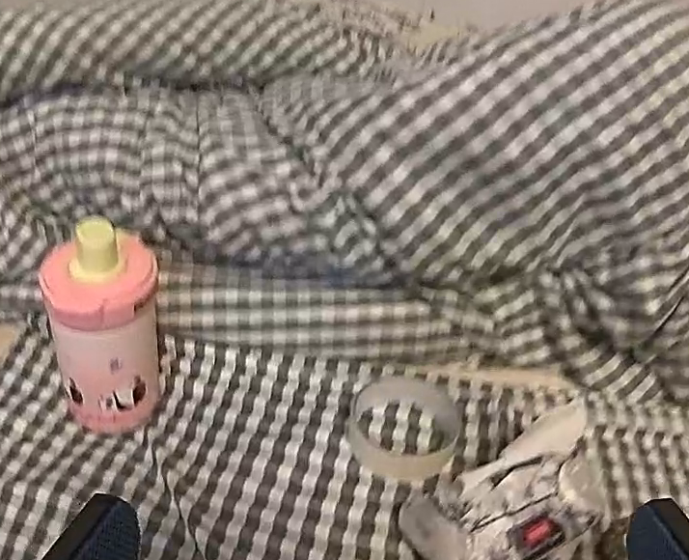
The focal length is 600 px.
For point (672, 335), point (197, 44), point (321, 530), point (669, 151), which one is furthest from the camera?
point (197, 44)

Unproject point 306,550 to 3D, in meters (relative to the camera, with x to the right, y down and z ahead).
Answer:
(-0.026, 0.169, 0.346)

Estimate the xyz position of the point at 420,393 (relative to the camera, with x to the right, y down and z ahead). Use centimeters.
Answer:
(5.8, 8.7, 44.8)

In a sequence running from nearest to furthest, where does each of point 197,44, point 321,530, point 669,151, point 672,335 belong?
point 321,530 → point 669,151 → point 672,335 → point 197,44

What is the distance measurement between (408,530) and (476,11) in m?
1.084

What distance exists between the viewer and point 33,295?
0.482 meters

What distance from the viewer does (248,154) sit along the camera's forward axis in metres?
0.451

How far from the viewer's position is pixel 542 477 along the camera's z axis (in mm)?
352

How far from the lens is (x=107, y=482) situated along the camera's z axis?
1.226ft

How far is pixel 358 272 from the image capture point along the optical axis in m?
0.460

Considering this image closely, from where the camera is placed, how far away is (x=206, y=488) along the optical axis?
1.257 feet

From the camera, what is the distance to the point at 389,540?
35.5cm

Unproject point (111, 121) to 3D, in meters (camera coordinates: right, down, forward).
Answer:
(-0.195, -0.135, 0.461)

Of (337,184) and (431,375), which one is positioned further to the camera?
(431,375)

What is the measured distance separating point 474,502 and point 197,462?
19.9 cm

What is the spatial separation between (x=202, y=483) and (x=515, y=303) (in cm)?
28.9

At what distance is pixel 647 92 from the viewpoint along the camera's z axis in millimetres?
388

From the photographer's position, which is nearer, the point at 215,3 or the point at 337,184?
the point at 337,184

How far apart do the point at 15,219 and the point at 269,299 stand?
0.242 m

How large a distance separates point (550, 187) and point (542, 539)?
0.807 feet

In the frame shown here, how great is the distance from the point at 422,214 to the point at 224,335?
0.189 meters

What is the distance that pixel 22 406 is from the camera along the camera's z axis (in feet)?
1.369

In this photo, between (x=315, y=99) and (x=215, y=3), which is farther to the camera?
(x=215, y=3)
